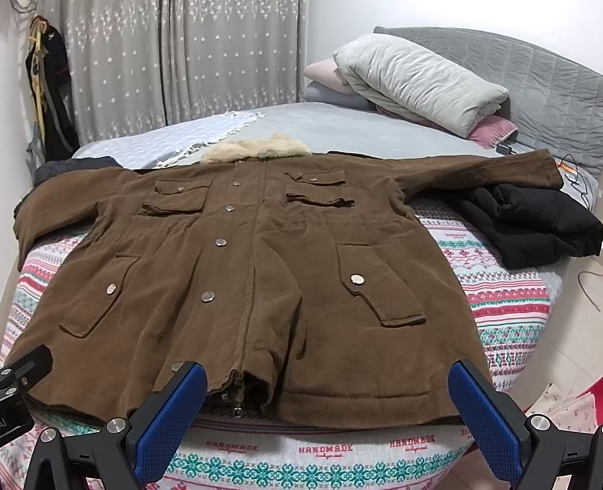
distance the surface at <548, 133> to the surface at <371, 184> (inches) = 58
more distant: the surface at <167, 92> or the surface at <474, 220> = surface at <167, 92>
lens-to-surface at <179, 109> distance (inches) = 87
depth at the surface at <371, 184> (inches) = 20
